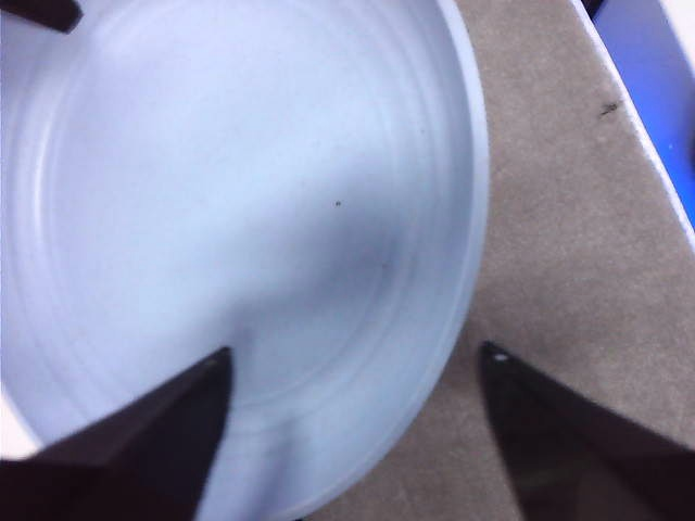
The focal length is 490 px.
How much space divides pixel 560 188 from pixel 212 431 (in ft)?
0.725

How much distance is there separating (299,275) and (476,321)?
0.160 m

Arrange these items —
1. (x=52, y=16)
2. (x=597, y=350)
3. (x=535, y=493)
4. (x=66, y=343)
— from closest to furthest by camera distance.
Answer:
1. (x=535, y=493)
2. (x=52, y=16)
3. (x=66, y=343)
4. (x=597, y=350)

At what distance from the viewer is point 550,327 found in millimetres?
273

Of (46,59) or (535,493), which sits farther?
(46,59)

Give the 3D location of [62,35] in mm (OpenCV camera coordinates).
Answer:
(-104, -80, 174)

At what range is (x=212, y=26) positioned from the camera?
0.174 m

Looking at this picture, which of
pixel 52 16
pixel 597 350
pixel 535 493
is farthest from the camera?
pixel 597 350

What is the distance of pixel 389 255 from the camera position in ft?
0.536

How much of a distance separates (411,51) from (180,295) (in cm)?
11.7

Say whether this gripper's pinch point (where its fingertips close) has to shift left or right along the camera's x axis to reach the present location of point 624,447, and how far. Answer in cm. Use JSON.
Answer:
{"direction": "right", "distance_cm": 4.3}

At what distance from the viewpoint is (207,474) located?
4.44 inches

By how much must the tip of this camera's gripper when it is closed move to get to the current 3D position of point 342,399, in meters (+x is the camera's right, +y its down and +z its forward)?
(-0.004, 0.016, 0.020)

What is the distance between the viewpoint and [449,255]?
0.154 metres

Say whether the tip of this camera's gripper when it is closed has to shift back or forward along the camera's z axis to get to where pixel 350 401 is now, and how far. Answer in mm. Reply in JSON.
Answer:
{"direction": "forward", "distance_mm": 18}

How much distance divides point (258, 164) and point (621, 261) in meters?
0.188

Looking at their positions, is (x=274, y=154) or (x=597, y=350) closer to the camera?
(x=274, y=154)

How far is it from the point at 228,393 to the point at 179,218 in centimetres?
8.1

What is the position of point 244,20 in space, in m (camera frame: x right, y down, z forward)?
(-0.038, -0.083, 0.171)

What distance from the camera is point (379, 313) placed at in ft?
0.528

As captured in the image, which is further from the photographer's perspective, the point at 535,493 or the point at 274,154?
the point at 274,154

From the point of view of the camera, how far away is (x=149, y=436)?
8.8cm

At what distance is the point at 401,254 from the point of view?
16.2cm

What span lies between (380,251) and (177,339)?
8.0 centimetres

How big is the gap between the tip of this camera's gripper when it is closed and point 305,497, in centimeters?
4.2

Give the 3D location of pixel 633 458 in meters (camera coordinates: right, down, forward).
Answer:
(0.043, 0.030, 0.076)

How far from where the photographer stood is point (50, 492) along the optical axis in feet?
0.211
